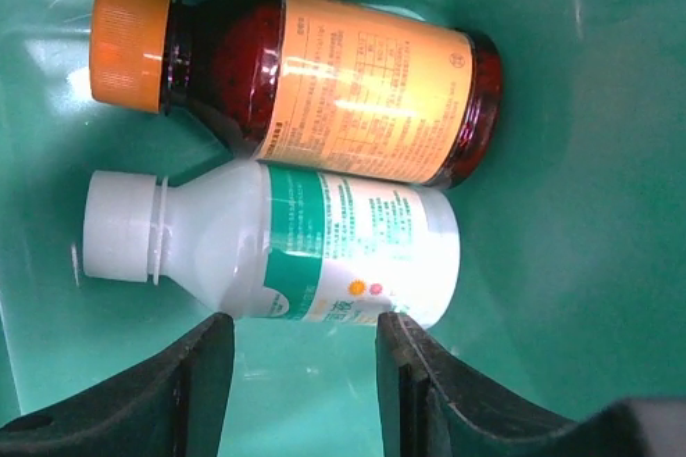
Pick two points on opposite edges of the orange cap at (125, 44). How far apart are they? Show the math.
Real size: about 1.6 cm
Endpoints: (91, 41), (162, 49)
Apparent size = sqrt((162 - 91)^2 + (49 - 41)^2) = 71 px
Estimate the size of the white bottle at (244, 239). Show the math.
Real size: about 9.8 cm
Endpoints: (83, 232), (458, 249)
Apparent size = sqrt((458 - 83)^2 + (249 - 232)^2) = 375 px
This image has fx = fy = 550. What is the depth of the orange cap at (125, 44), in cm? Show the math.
Distance = focal length * real size / apparent size = 550 * 1.6 / 71 = 12.4 cm
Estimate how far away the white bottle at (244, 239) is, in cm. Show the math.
Distance = focal length * real size / apparent size = 550 * 9.8 / 375 = 14.4 cm
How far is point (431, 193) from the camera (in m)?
0.157
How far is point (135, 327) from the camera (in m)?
0.184
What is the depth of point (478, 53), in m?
0.139
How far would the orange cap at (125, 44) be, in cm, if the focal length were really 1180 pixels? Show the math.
Distance = focal length * real size / apparent size = 1180 * 1.6 / 71 = 26.6 cm
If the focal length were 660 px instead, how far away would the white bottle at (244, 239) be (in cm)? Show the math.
Distance = focal length * real size / apparent size = 660 * 9.8 / 375 = 17.2 cm
